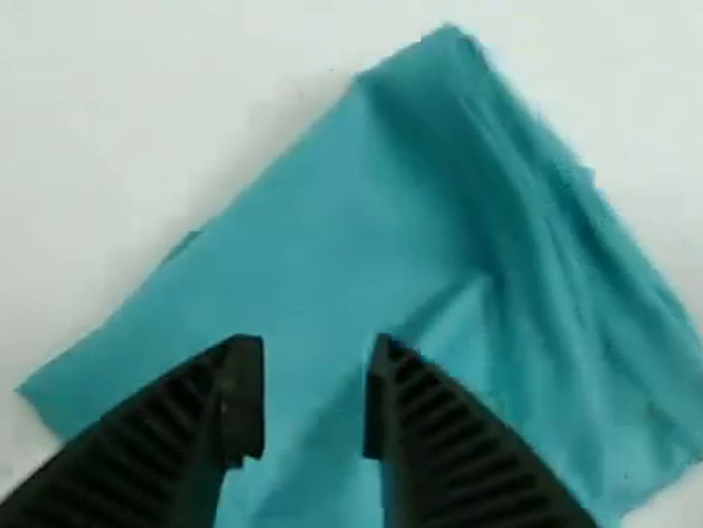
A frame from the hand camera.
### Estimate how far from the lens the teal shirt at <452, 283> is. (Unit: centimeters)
24.6 centimeters.

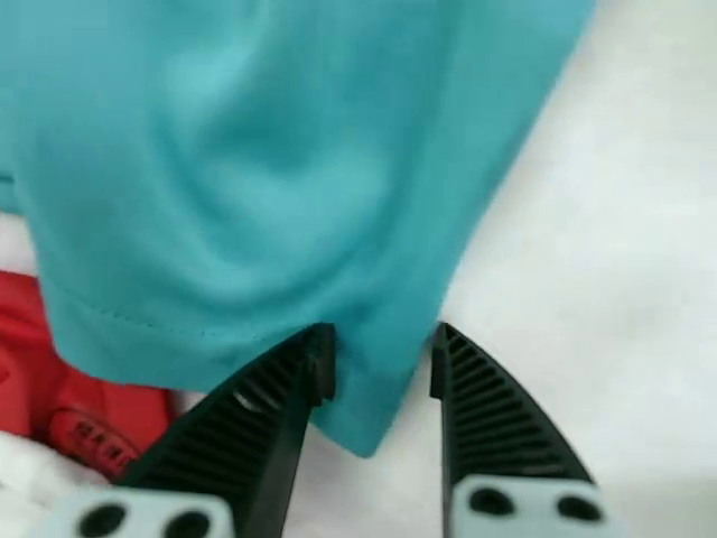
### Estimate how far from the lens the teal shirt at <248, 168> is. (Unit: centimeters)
11.7 centimeters.

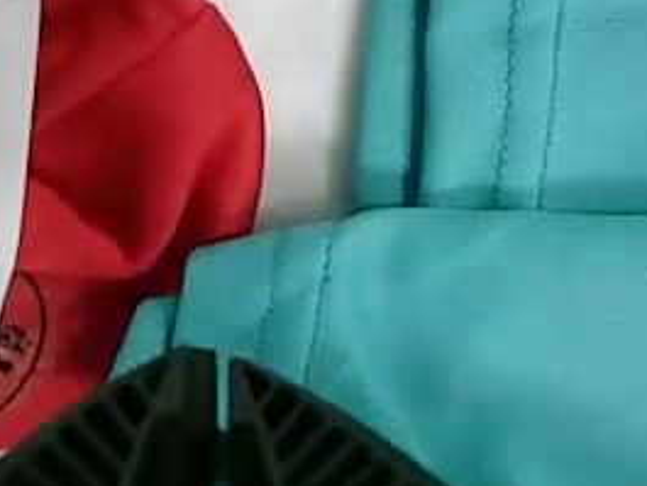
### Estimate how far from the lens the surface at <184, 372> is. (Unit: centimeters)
12.5 centimeters.

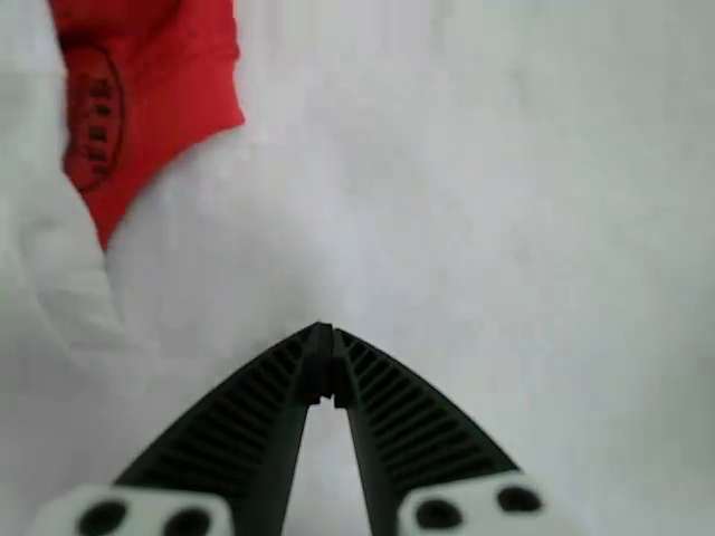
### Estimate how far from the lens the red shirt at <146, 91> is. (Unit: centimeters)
10.9 centimeters.

